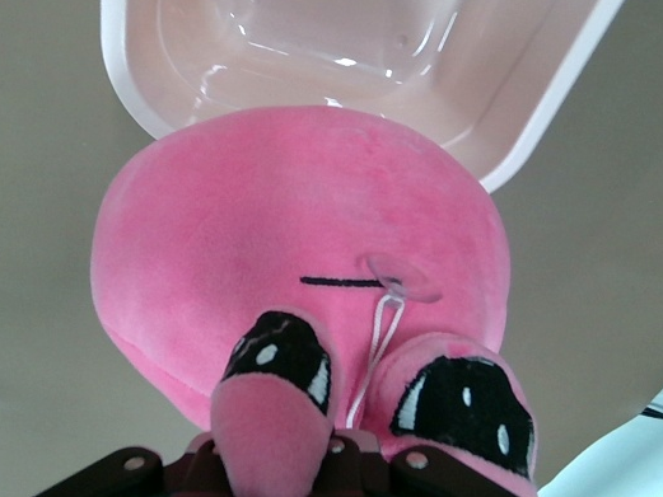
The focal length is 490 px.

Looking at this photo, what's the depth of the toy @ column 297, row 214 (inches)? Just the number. 6.8
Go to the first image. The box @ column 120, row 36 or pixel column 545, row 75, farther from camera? pixel column 545, row 75
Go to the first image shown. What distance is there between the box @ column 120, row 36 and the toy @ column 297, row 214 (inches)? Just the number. 5.4
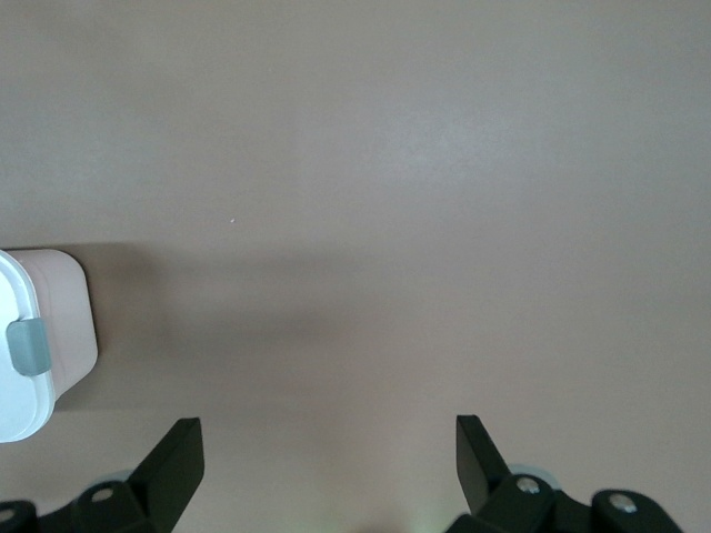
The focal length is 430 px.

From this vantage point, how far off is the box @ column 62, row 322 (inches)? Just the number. 21.5
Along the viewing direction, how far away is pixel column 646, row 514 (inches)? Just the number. 3.6
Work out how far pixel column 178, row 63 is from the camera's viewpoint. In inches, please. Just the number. 22.2
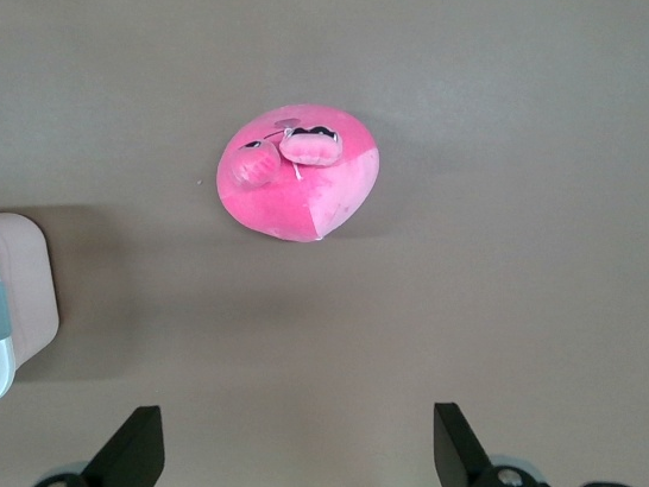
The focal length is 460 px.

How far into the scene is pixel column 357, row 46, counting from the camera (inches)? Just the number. 22.4
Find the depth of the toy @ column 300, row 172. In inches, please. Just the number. 17.8
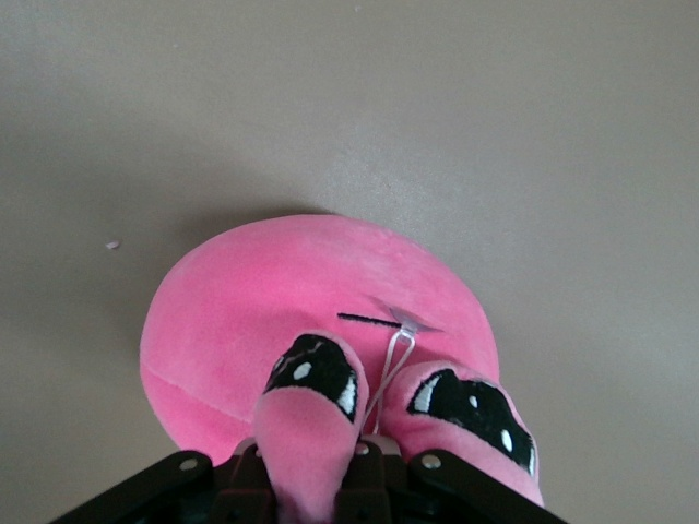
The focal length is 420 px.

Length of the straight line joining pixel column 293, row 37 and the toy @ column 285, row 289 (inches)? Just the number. 5.9
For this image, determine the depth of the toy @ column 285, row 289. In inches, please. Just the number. 8.0
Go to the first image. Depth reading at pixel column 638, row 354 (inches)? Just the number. 23.9
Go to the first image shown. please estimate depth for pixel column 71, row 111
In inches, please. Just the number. 15.7
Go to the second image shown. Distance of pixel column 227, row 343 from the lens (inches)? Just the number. 25.0
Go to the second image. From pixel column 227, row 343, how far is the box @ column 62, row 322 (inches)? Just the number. 8.2
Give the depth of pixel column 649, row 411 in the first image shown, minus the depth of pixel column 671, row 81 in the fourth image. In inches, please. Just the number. 15.7
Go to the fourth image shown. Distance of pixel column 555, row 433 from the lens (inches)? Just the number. 12.9
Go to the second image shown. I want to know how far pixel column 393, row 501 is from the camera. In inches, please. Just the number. 26.4
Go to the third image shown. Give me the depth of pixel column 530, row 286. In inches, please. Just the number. 24.1
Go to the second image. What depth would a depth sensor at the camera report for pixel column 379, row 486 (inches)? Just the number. 26.3
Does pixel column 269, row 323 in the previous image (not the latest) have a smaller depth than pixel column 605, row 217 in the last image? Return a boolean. False
